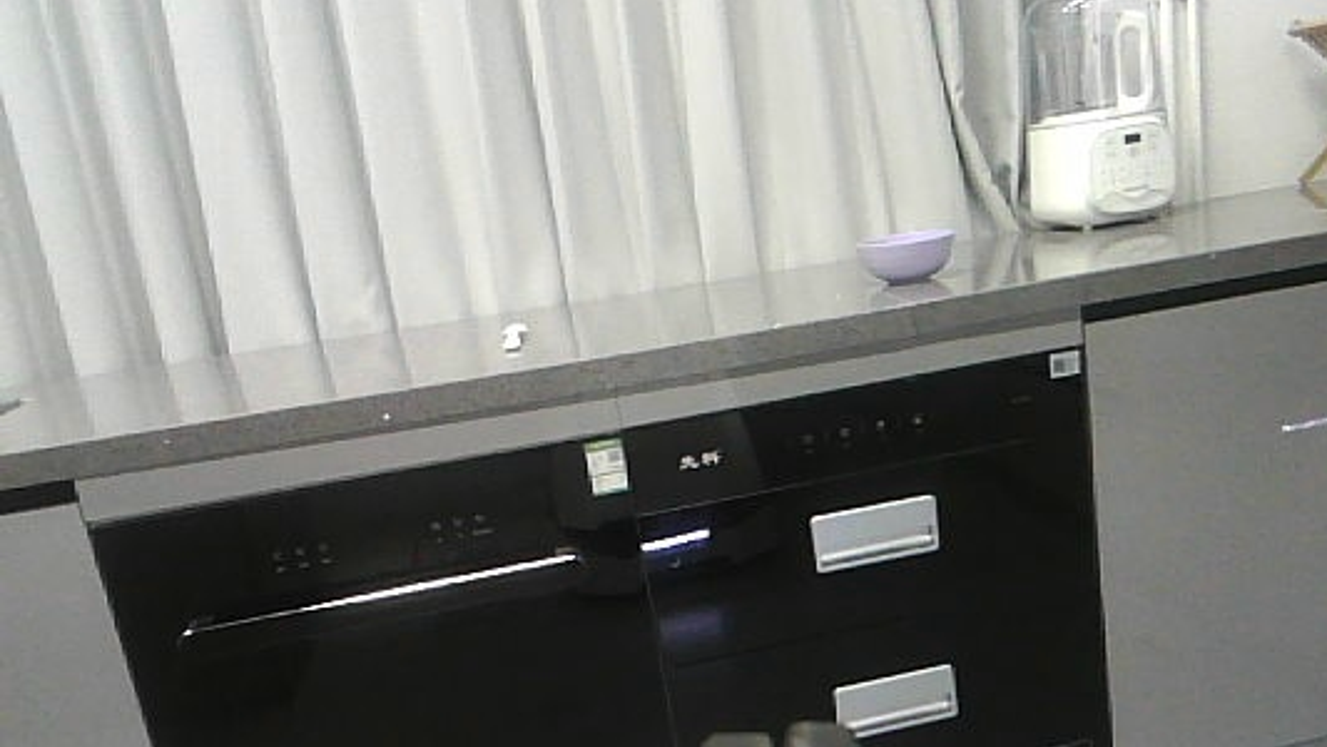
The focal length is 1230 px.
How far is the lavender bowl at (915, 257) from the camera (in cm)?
161.3
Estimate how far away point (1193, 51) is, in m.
2.109
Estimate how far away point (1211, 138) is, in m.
2.174
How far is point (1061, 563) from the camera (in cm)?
162.9
